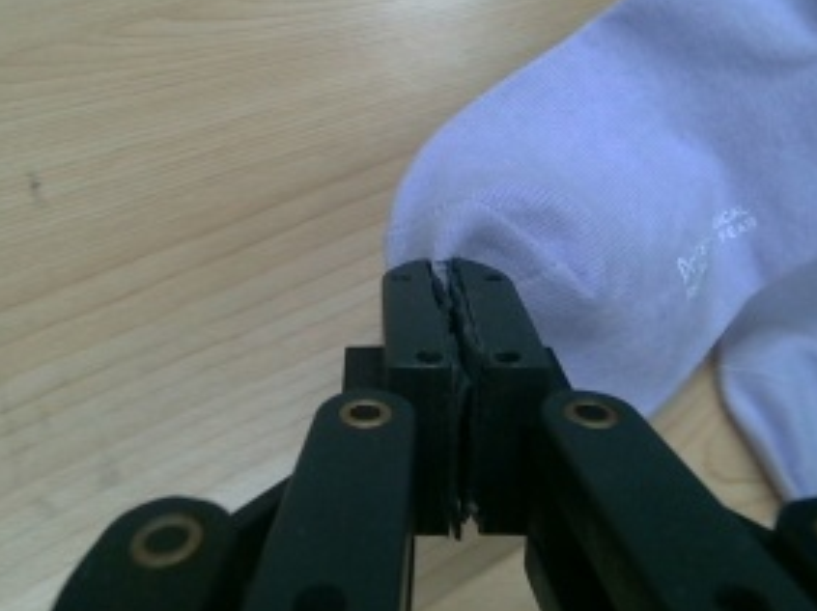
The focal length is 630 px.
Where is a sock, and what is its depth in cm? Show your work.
Position in the image: (754, 120)
Opposite edges: (611, 9), (791, 268)
Size in the image = sqrt((791 - 611)^2 + (268 - 9)^2) = 315 px
True size: about 8.4 cm
Distance from the camera = focal length * true size / size in the image = 630 * 8.4 / 315 = 16.8 cm
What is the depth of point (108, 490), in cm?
16.0
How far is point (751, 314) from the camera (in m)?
0.191
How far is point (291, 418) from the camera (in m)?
0.172
